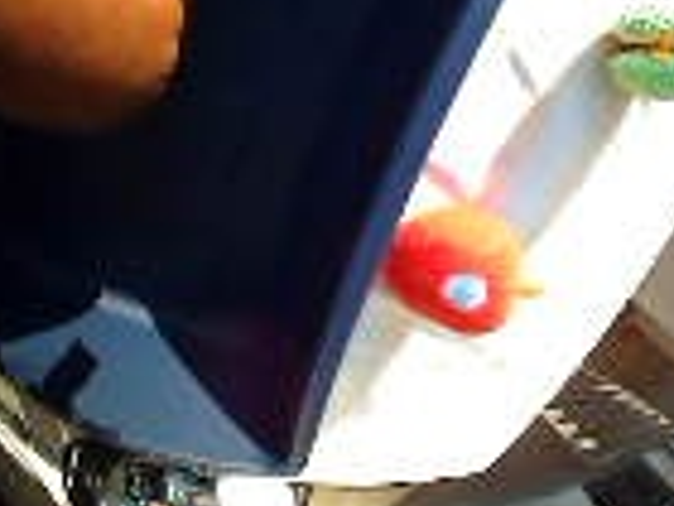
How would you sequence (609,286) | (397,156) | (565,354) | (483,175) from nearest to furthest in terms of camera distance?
(397,156), (483,175), (609,286), (565,354)

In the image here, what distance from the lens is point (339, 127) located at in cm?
16.6

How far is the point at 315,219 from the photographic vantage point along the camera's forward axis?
0.178 meters

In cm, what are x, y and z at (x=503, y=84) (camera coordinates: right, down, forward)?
(9.6, -10.0, 19.0)

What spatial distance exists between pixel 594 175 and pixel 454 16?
0.762ft

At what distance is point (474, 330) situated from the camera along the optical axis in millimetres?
212

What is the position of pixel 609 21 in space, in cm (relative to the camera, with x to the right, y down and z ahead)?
(17.6, -15.2, 16.1)

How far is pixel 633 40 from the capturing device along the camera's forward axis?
0.476 feet

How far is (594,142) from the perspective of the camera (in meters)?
0.221

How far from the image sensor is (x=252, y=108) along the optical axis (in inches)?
7.44

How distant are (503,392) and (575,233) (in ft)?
0.705

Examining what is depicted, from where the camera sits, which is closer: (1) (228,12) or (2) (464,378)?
(1) (228,12)

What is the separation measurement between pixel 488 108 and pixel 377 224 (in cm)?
13.0

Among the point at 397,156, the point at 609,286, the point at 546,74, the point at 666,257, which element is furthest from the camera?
the point at 666,257

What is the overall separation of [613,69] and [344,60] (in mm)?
179

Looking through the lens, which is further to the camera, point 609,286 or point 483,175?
point 609,286

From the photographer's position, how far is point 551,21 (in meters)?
0.164

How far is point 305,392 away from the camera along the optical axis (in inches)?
7.03

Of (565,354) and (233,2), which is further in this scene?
(565,354)

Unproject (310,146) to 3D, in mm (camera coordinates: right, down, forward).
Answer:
(-16, -54, 201)

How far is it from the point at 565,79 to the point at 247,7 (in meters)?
0.202

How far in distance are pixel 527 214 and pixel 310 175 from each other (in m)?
0.164

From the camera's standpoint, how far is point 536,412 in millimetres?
455
